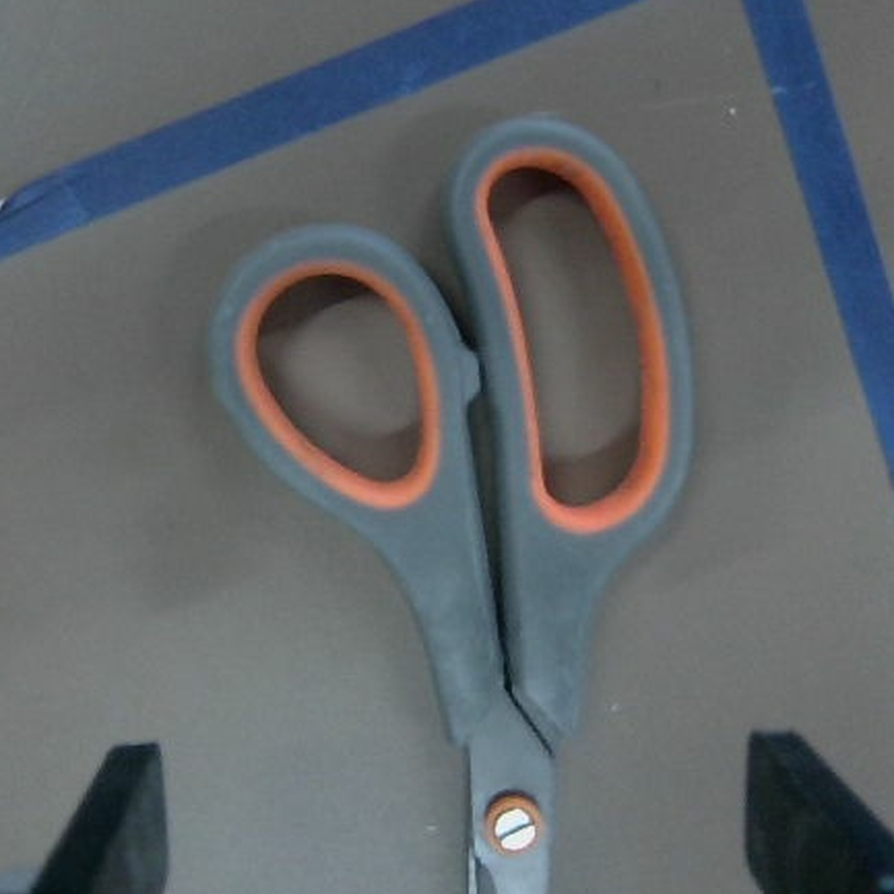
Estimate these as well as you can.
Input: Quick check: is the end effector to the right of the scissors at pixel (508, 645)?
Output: No
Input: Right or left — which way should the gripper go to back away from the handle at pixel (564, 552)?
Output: left
